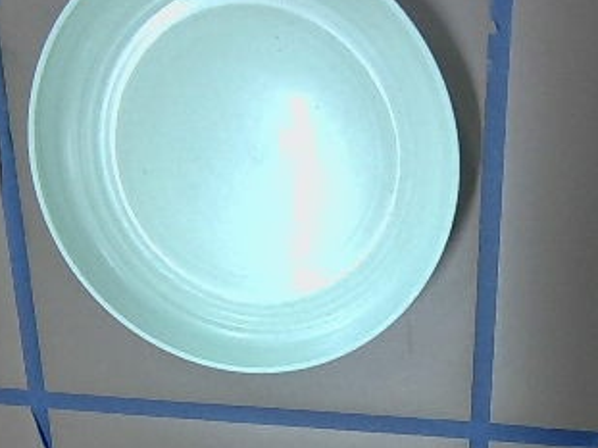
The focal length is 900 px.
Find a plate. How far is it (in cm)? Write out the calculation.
Position in the image: (245, 133)
Endpoints: (56, 242), (429, 55)
Apparent span = sqrt((429 - 56)^2 + (242 - 55)^2) = 417 px
Physical span ≈ 19.4 cm
Depth = focal length * physical span / apparent span = 900 * 19.4 / 417 = 41.9 cm
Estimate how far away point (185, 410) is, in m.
0.47
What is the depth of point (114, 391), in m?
0.47
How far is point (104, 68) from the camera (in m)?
0.40
